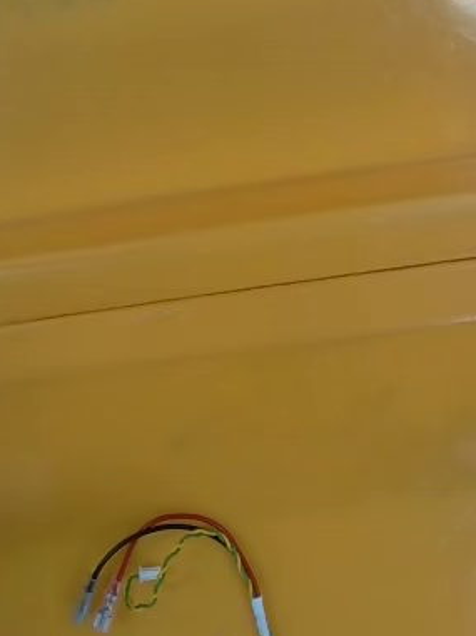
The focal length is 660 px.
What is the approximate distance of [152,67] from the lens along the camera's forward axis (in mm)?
204

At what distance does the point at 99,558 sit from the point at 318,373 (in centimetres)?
10.9

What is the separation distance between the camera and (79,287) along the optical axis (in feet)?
0.51

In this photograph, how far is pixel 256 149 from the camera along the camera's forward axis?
21.0 cm

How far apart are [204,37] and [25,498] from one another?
170mm

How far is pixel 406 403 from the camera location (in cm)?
23.1

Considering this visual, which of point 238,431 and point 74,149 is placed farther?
point 238,431

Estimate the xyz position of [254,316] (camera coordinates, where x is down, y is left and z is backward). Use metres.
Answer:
(0.000, -0.004, -0.157)

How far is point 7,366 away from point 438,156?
5.66 inches

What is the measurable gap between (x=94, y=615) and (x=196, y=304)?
159mm

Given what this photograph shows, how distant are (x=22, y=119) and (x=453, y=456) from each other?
18.5 cm

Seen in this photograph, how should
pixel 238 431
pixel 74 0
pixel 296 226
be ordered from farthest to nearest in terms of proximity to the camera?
pixel 238 431, pixel 74 0, pixel 296 226

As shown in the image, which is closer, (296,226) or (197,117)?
(296,226)

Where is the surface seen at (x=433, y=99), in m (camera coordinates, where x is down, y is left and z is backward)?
(-0.067, -0.060, -0.207)

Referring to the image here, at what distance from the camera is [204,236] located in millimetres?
153

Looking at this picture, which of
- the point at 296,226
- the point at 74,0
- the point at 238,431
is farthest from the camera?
the point at 238,431

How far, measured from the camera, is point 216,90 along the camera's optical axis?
0.21 m

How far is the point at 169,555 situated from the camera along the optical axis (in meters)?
0.24

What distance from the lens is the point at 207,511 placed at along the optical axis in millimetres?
240

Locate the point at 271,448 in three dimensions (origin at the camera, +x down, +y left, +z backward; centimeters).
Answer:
(4.7, -1.2, -23.5)

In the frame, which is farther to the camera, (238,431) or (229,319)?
(238,431)

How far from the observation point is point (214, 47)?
20.3 centimetres

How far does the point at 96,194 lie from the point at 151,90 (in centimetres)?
3.6
